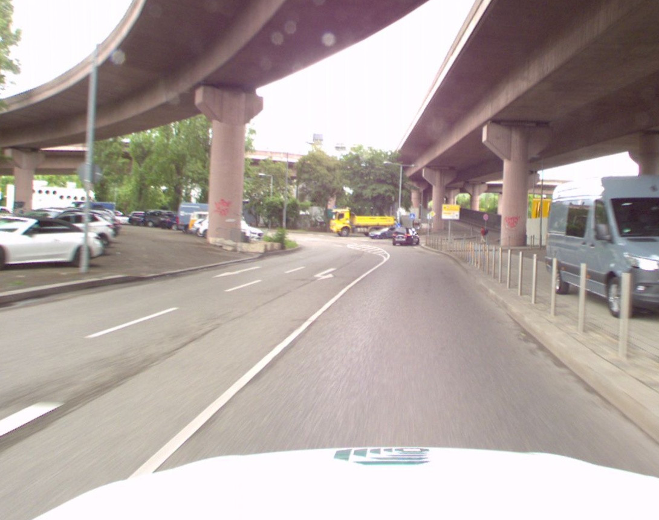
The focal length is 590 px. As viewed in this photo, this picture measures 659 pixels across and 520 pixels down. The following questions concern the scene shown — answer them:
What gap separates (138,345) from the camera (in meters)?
7.67

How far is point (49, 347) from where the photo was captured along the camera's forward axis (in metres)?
7.66

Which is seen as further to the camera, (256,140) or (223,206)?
(256,140)

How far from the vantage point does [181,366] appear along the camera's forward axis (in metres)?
6.60

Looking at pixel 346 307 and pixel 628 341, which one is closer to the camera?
pixel 628 341

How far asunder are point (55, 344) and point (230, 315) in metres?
3.08

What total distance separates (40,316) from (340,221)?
63.3 meters

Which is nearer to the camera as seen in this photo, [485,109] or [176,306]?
[176,306]

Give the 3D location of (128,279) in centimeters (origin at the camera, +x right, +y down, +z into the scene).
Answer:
(-540, 51, 1653)

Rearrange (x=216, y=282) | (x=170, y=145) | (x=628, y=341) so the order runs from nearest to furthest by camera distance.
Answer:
(x=628, y=341)
(x=216, y=282)
(x=170, y=145)

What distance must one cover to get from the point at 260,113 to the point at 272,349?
30.5m

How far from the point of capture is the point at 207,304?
38.6ft

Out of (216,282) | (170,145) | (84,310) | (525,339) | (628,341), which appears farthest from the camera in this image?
(170,145)

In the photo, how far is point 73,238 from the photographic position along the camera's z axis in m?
17.8

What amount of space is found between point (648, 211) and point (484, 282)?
4.15 m

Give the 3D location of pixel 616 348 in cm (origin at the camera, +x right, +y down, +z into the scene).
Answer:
(319, 96, 632)

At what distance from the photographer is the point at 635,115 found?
48334 mm

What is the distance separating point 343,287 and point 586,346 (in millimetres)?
8901

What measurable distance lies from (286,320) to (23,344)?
3.64m

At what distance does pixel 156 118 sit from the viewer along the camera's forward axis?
47402 millimetres

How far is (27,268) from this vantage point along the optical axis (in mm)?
17050

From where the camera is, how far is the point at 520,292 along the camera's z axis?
39.7 ft

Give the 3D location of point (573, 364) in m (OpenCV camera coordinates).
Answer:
(2.66, 1.12, 6.24)
